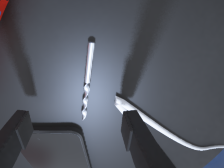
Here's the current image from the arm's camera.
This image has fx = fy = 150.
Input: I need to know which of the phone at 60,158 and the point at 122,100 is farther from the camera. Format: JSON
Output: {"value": "phone at 60,158"}
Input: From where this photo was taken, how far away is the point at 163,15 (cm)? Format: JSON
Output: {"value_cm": 8}
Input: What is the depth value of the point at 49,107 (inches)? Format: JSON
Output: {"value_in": 4}
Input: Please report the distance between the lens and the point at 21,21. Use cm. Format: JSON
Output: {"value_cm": 7}
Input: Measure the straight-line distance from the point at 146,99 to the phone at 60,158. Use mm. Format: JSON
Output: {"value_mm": 105}
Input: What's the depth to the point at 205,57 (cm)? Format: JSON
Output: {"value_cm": 10}
